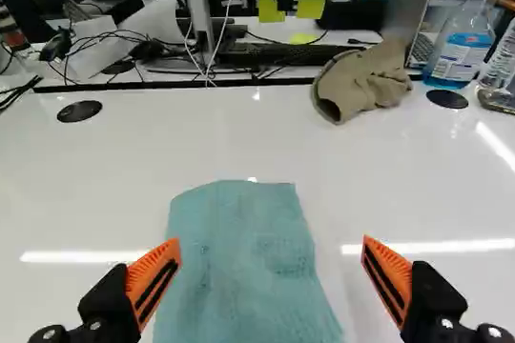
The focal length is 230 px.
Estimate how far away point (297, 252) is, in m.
0.247
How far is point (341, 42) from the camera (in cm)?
73.5
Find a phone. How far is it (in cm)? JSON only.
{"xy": [504, 103], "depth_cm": 47.2}
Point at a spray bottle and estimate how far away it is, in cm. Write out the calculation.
Position in the image: (465, 37)
Edge pixels: (454, 9), (491, 27)
Size in pixels = √((491 − 454)² + (27 − 9)²) = 41 px
Physical size ≈ 8.4 cm
Distance = focal length × physical size / size in pixels = 230 × 8.4 / 41 = 47.1 cm
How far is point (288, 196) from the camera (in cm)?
30.5
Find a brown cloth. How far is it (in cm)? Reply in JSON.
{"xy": [360, 80], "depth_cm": 49.6}
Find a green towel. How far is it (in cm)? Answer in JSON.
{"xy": [245, 317], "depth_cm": 19.8}
